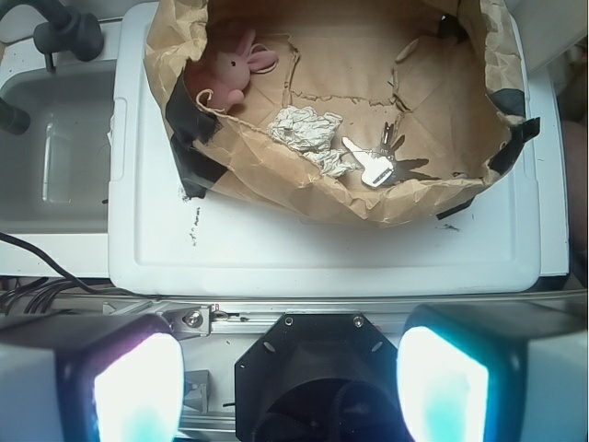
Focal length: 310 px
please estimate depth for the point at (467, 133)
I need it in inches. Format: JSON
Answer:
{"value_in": 10.8}
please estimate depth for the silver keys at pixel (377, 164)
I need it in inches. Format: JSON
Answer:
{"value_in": 11.1}
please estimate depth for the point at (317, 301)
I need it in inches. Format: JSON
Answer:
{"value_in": 10.9}
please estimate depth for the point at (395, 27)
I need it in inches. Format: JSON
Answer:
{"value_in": 11.2}
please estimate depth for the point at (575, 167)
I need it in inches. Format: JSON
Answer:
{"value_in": 11.0}
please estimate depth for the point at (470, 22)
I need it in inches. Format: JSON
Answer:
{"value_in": 8.8}
